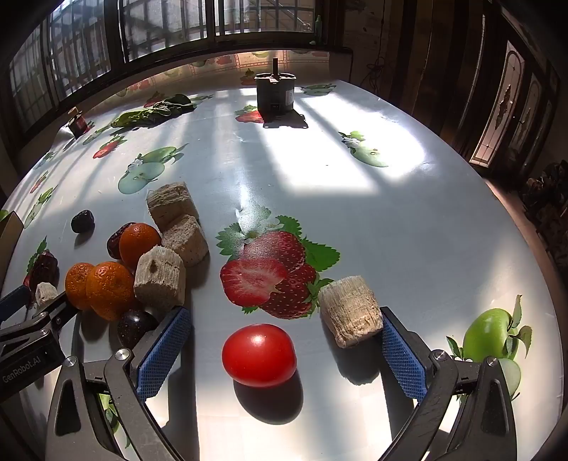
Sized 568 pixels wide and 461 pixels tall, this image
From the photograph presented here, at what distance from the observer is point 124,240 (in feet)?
0.355

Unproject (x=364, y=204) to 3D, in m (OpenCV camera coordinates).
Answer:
(0.066, -0.032, 0.162)

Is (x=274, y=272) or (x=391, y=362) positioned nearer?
(x=391, y=362)

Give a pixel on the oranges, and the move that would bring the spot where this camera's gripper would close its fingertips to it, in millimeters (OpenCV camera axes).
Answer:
[110,289], offset (-94, -12, -38)

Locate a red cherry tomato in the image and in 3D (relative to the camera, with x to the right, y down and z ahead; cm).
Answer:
[259,355], at (-0.8, 4.2, 7.5)

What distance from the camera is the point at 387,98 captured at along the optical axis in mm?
963

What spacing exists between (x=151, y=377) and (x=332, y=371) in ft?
0.271

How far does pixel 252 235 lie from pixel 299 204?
45 mm

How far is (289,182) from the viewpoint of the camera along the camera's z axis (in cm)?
17.7

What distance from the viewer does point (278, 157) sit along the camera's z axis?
201 millimetres

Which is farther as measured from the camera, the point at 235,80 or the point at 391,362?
the point at 235,80

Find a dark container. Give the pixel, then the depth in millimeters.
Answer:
[275,93], 254 millimeters

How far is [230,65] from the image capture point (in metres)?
0.402

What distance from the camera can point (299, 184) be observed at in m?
0.175

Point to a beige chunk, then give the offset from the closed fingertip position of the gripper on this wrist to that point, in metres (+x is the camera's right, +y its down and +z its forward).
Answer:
[350,316], offset (0.029, -0.006, -0.043)

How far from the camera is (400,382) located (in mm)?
68

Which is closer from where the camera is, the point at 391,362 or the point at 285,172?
the point at 391,362

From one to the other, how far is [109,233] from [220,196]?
0.345 feet

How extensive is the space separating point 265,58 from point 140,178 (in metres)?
0.459

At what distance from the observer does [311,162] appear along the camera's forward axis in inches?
7.73

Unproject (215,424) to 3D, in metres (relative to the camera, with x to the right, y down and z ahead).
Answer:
(-0.031, 0.087, 0.075)
